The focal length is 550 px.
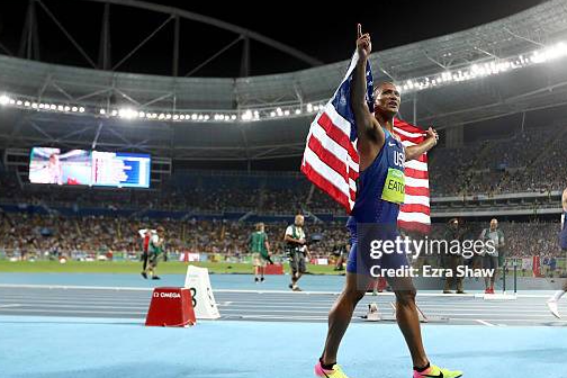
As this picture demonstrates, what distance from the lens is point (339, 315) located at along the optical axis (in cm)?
397

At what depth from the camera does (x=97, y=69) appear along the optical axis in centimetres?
3500

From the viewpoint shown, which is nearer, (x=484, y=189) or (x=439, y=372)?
(x=439, y=372)

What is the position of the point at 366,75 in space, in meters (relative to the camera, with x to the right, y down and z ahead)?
(0.60, -0.82, 3.97)

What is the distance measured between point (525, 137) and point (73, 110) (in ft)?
108

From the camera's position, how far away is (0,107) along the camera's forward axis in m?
38.0

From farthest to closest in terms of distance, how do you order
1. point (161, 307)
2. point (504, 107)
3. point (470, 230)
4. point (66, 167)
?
point (66, 167), point (504, 107), point (470, 230), point (161, 307)

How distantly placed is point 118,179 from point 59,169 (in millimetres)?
4366

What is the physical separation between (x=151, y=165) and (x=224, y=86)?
13.3 metres

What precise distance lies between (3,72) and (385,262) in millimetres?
35502

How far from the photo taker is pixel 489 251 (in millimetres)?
13814

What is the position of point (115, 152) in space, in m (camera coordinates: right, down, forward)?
(-12.99, -2.83, 42.77)

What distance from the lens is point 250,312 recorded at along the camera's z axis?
9479 millimetres

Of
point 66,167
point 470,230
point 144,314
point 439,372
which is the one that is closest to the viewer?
point 439,372

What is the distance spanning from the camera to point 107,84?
35698 mm

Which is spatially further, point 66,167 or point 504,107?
point 66,167

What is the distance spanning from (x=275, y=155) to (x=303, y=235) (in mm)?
32543

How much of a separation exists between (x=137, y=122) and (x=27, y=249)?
39.6 ft

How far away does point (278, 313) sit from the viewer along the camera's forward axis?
31.0 feet

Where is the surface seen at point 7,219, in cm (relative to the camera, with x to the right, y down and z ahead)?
(-2215, 247, 4467)

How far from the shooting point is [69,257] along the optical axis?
37637 millimetres

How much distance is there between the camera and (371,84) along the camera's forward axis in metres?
4.21
